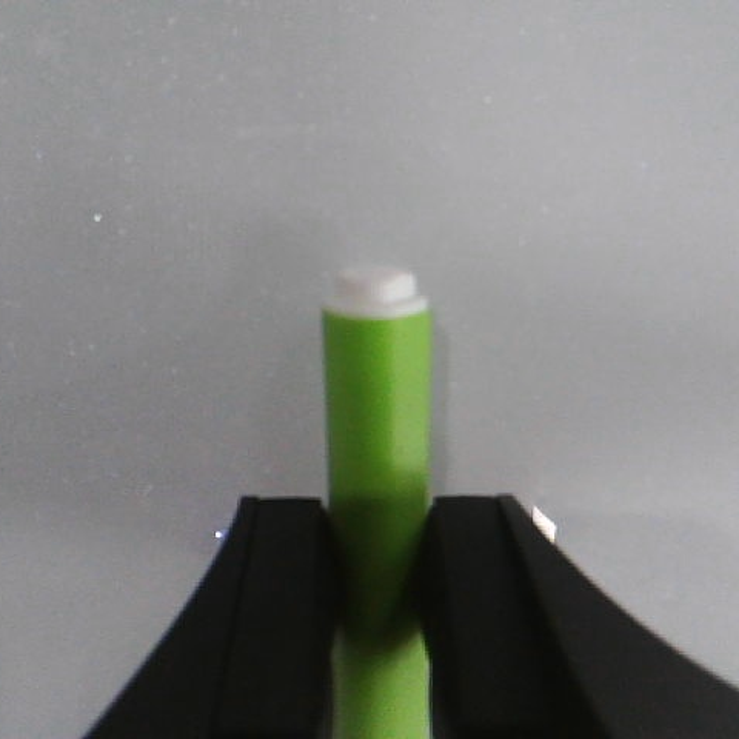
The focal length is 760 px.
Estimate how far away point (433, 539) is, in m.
0.102
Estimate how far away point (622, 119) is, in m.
0.107
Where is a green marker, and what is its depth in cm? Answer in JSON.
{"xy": [376, 314], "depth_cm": 9.2}
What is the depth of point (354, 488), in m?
0.101
